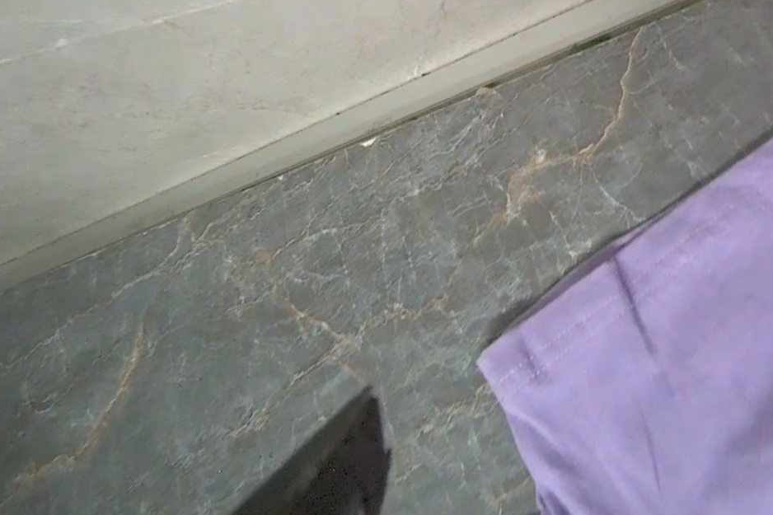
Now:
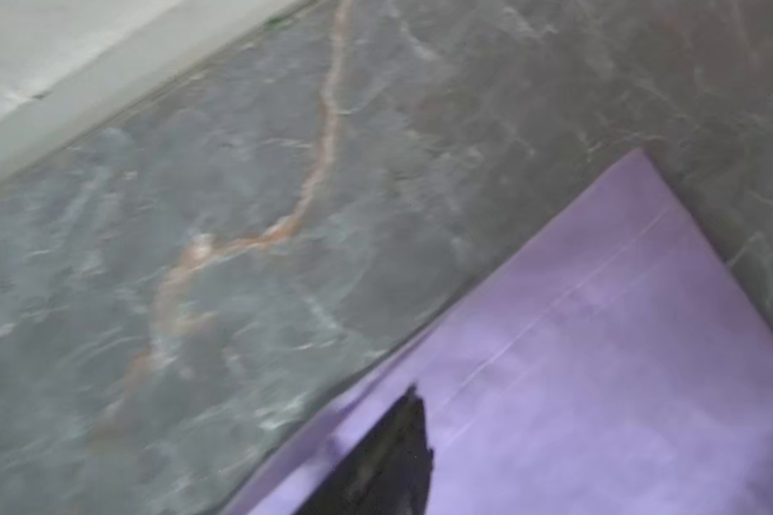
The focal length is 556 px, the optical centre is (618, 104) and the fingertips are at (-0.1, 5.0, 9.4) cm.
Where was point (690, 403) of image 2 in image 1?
out of view
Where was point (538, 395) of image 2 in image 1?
[734, 242]
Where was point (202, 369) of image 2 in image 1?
[534, 221]
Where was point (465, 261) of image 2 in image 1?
[694, 174]
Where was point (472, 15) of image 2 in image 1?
[709, 50]
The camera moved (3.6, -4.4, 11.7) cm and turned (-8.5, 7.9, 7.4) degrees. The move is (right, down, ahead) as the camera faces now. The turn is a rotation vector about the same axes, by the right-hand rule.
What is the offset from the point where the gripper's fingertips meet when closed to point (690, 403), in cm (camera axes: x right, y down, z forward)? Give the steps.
In image 1: out of view, so can't triangulate
Depth ~ 11.4 cm
Right of the camera ~ 1.5 cm
Down from the camera ~ 5.7 cm
Offset = (right, down, depth) - fingertips = (1.5, 5.7, 11.4) - (-0.1, 5.0, 9.4) = (1.6, 0.7, 2.0) cm
Between the fingers? maybe
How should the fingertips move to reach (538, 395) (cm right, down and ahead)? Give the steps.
In image 1: (734, 242)
Lens distortion: small
Corrected for the turn = (734, 242) rotated by (8.5, -7.9, -7.4) degrees = (665, 145)
Shift in y = 145 - 395 = -250 px
Pixels from centre = 145 - 104 = 41 px
Depth = (focal length * move down - pixels from centre * move ahead) / shift = (556 * (-4.4) - 41 * 11.7) / (-250) = (-2446.4 - 479.7) / (-250) = -2926.1 / (-250) = 11.7 cm
Right of the camera ~ -1.7 cm
Down from the camera ~ 5.7 cm
Offset = (right, down, depth) - fingertips = (-1.7, 5.7, 11.7) - (-0.1, 5.0, 9.4) = (-1.6, 0.7, 2.3) cm
Between the fingers? no
